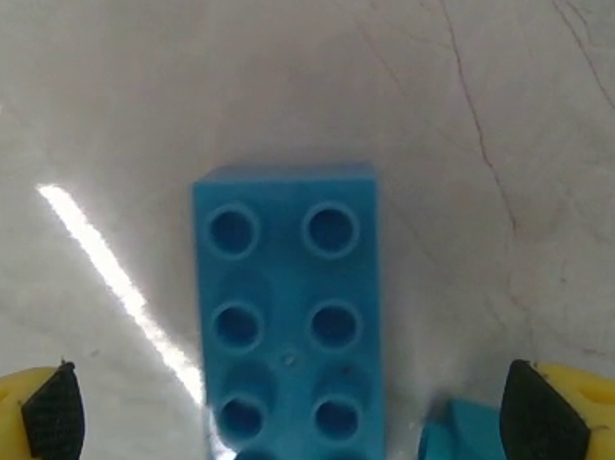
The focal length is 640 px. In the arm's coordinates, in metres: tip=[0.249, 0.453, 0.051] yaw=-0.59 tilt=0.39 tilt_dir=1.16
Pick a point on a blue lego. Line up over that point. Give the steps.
Blue lego: pixel (285, 238)
Where the gripper would land: (297, 355)
Offset right in the picture ≈ -0.002 m
Offset up in the picture ≈ 0.021 m
Picture right, in the arm's axes = (cos(yaw), sin(yaw)) = (cos(-0.59), sin(-0.59)) = (0.831, -0.556)
Picture up, in the arm's axes = (-sin(yaw), cos(yaw)) = (0.556, 0.831)
Move = offset right * picture right + offset up * picture up = -0.002 * (0.831, -0.556) + 0.021 * (0.556, 0.831) = (0.010, 0.019) m
New position = tip + move = (0.249, 0.453) + (0.010, 0.019) = (0.259, 0.472) m
Length of the move = sqrt(0.010^2 + 0.019^2) = 0.021 m
Lined up before the move (within 0.02 m)? 0.021 >= 0.02, so no
